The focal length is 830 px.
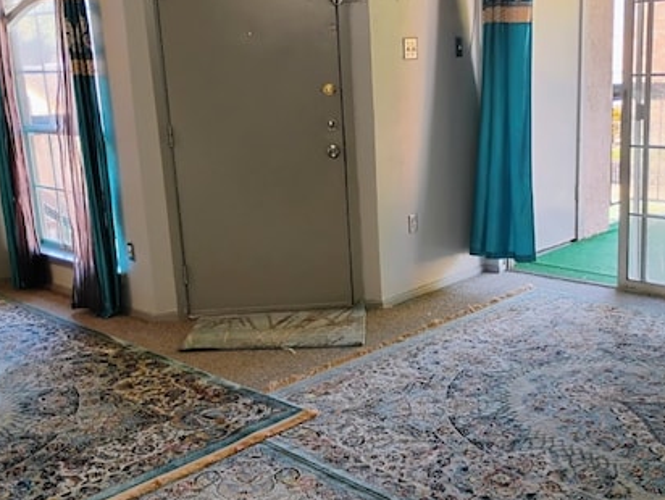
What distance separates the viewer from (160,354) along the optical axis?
4087 mm

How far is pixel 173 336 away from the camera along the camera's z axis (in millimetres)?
4360

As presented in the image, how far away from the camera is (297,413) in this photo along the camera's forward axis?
327 centimetres

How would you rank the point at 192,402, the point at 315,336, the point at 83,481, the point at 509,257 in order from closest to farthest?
the point at 83,481 → the point at 192,402 → the point at 315,336 → the point at 509,257

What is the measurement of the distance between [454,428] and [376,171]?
5.82 feet

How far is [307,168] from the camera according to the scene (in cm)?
446

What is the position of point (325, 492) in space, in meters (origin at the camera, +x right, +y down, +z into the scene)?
(-0.02, 0.79, 2.69)

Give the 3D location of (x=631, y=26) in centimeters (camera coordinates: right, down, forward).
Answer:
(158, -118, 430)

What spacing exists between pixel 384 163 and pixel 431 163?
0.42 m

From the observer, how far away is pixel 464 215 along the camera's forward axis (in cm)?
506

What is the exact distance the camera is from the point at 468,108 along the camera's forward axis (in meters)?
4.97

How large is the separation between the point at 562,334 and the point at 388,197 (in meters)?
1.21

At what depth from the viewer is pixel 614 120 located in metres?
6.13

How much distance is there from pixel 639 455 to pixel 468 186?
254cm

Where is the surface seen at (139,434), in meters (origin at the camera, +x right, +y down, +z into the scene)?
(-0.74, 0.71, 3.19)

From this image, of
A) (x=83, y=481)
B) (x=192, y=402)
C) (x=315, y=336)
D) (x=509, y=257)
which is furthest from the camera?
(x=509, y=257)

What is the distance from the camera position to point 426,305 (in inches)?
182

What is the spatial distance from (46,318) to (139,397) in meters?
1.49

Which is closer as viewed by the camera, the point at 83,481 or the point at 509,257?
the point at 83,481

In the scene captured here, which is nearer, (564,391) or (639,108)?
(564,391)

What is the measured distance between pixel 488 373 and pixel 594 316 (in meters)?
0.95

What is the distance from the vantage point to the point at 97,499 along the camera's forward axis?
2.74 metres

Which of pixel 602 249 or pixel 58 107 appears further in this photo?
pixel 602 249
